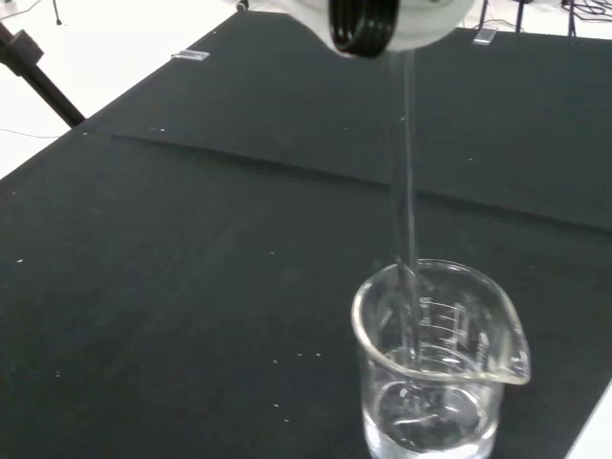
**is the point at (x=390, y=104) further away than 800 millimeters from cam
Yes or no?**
No.

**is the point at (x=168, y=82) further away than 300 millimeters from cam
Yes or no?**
Yes.

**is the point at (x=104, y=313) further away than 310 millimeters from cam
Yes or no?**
Yes.

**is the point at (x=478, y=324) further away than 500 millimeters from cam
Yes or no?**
No.

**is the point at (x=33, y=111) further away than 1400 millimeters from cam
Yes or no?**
Yes.

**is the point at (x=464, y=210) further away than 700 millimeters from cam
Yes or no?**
No.

